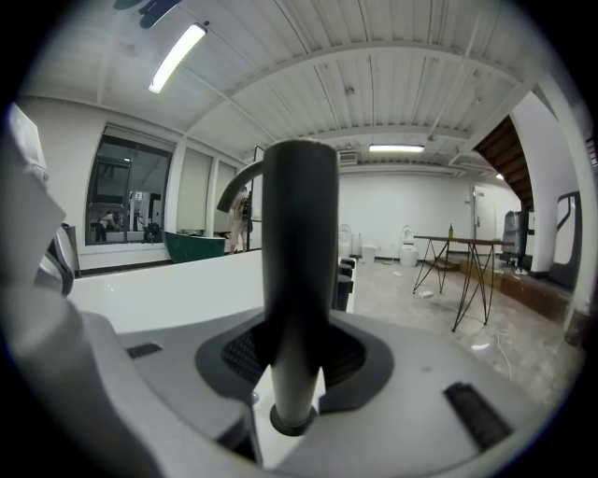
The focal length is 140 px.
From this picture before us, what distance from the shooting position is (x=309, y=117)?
2273 millimetres

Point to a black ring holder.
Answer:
[292, 422]

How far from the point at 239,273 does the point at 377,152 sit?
4.392 m

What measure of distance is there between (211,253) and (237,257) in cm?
208.4

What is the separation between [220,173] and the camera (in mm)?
3530

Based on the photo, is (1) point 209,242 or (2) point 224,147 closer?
(1) point 209,242

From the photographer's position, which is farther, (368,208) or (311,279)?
(368,208)

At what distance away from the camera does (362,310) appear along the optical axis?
4.211 ft

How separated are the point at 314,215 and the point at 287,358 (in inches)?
3.07

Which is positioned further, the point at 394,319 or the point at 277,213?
the point at 394,319

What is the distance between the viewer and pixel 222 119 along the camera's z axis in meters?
2.199

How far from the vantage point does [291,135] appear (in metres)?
2.932

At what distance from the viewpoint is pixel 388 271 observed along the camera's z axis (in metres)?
2.648

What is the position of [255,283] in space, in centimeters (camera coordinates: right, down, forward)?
(-17.3, 19.2, 55.3)

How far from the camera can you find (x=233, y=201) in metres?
0.242

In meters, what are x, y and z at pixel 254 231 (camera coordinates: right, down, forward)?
(-1.471, -0.174, 4.710)

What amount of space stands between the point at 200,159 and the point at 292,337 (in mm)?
4299

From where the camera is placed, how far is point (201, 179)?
10.026ft
